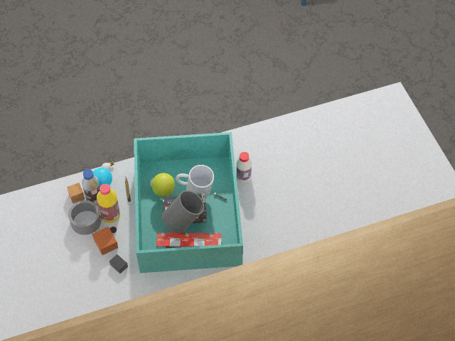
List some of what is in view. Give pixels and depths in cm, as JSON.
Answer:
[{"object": "bottle", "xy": [244, 168], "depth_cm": 258.8}, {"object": "box", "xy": [105, 241], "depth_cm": 249.6}]

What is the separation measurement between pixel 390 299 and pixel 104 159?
1.622 meters

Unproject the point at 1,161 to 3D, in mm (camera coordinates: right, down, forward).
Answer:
(-971, -38, 3650)

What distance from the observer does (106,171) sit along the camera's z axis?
2605 mm

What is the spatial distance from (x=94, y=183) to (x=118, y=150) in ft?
3.849

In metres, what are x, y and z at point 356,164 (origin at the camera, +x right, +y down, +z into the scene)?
(0.408, -0.019, 2.693)

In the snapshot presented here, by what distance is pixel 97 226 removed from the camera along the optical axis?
255.1 cm

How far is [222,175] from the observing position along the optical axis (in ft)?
8.751

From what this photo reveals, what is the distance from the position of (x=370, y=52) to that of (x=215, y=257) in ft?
6.211

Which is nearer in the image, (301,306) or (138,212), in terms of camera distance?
(301,306)

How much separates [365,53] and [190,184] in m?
1.772

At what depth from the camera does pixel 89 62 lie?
13.020ft

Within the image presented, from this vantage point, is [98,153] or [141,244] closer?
[141,244]

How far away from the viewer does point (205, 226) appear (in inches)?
100.89

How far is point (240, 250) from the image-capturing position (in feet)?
7.914

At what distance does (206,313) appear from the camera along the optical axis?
2096 mm

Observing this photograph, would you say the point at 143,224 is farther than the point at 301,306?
Yes

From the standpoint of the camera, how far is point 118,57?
3983 millimetres
